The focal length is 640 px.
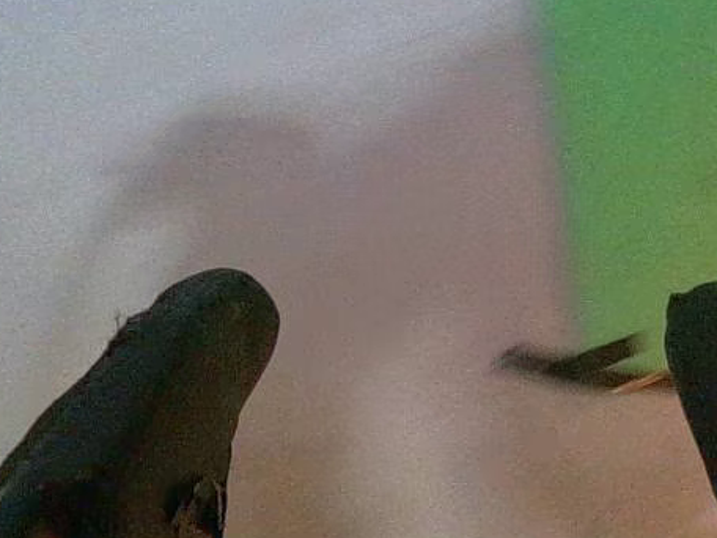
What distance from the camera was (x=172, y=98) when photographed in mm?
202

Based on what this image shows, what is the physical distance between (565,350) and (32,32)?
9.43 inches

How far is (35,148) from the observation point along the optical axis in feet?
0.67

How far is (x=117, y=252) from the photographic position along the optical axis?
0.752 feet

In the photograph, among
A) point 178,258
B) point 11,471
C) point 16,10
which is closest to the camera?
point 11,471

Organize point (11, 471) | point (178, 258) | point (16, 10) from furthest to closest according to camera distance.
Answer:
1. point (178, 258)
2. point (16, 10)
3. point (11, 471)

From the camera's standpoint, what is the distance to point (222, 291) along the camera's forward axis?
0.295 feet

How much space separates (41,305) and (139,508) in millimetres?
195

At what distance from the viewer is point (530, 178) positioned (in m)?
0.24

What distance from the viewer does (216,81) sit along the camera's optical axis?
0.20m

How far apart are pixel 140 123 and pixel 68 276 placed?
6.4cm

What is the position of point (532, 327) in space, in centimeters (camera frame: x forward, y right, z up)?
(28.1, 7.8, -2.6)

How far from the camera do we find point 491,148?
0.23 metres

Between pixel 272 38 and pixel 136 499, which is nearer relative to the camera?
pixel 136 499

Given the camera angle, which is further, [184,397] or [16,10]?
[16,10]

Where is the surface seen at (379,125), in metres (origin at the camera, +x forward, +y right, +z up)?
(0.217, 0.007, 0.049)

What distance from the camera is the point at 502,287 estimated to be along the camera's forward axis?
0.873 ft

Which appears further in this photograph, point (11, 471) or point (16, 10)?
point (16, 10)

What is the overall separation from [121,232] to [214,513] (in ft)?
0.53

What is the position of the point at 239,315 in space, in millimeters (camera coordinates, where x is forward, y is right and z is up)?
(91, -16, -6)

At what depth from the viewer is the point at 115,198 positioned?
218 mm

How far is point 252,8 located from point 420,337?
0.15 m

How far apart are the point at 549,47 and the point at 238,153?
110 mm
